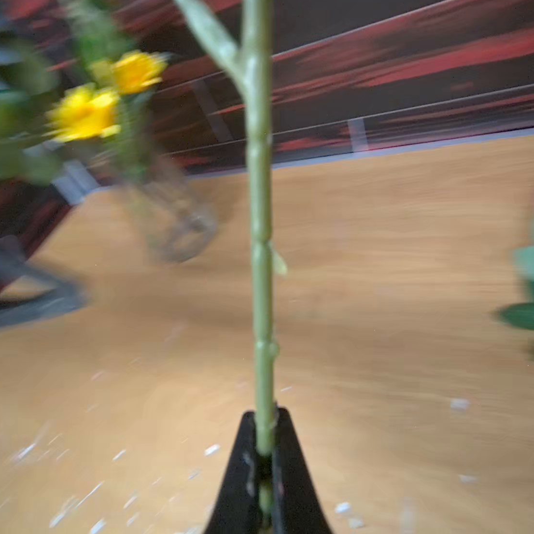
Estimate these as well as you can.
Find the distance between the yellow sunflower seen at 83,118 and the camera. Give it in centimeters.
34.5 cm.
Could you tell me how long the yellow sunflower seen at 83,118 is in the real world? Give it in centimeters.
7.6 cm.
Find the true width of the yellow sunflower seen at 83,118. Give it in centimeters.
5.4 cm.
